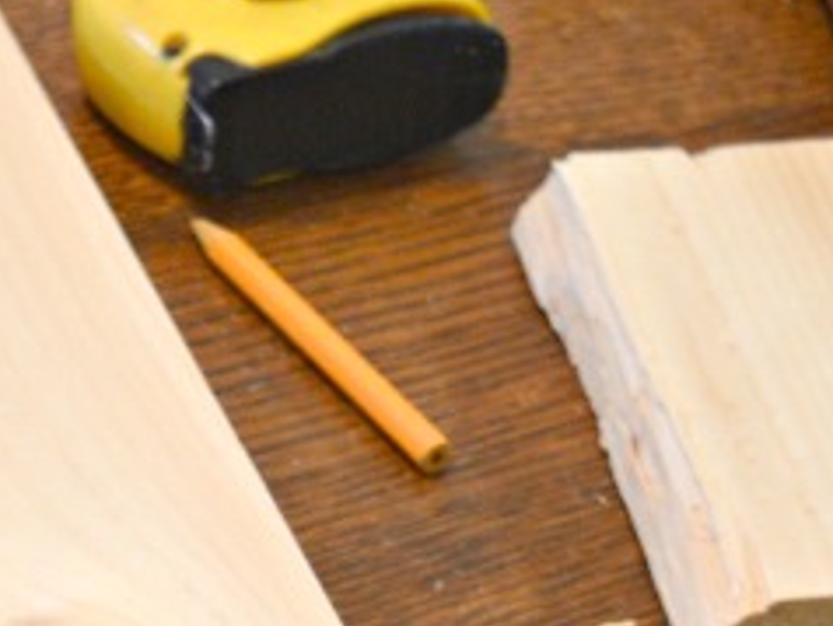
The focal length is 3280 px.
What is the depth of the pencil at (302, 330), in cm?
88.6
